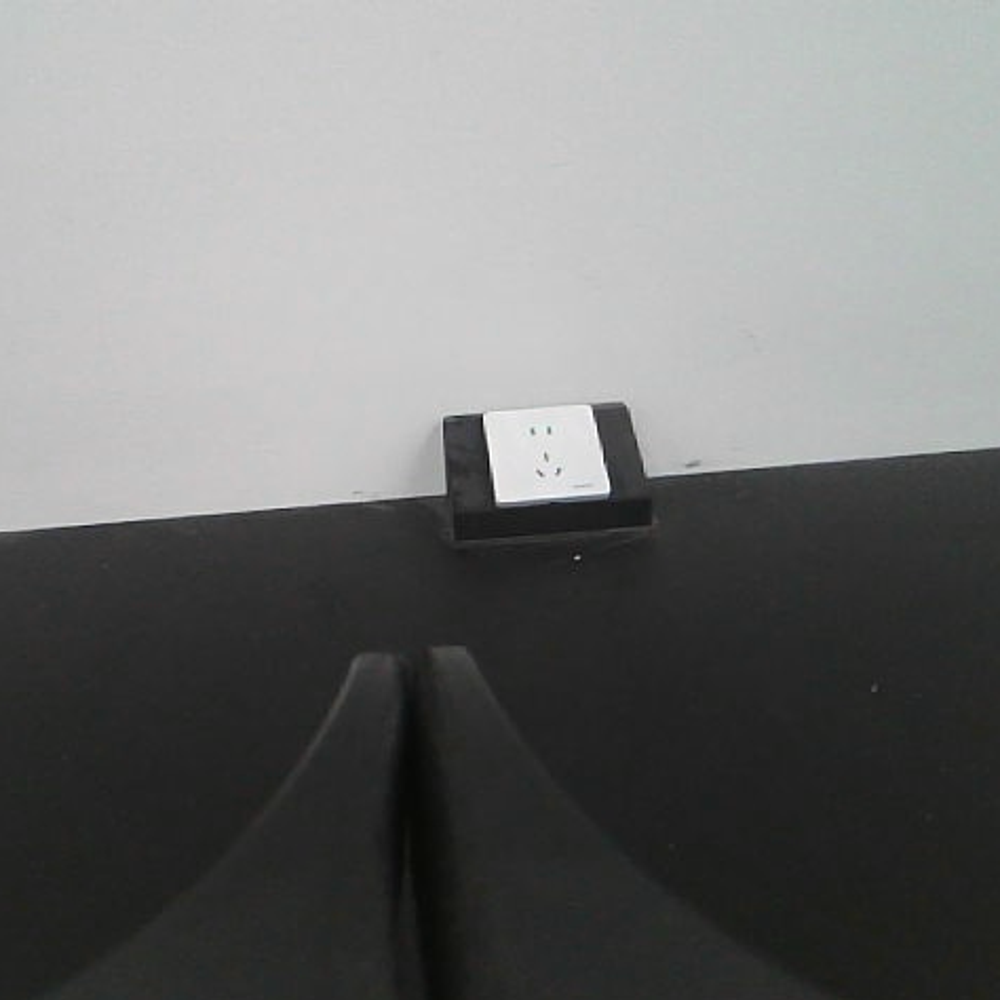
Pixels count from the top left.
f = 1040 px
1. Tell me the width of the wall socket at <547, 458> in the real world. No need to be exact.
85mm
